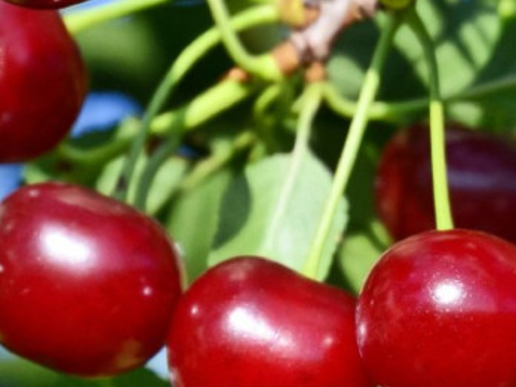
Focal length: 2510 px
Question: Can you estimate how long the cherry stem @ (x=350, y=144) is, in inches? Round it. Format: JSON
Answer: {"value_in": 1}

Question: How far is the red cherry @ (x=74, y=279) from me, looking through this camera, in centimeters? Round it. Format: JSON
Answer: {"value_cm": 23}

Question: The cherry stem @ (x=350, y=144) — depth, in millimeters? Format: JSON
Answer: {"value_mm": 234}

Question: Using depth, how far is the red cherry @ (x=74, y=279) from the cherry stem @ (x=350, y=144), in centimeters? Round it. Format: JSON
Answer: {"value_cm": 3}

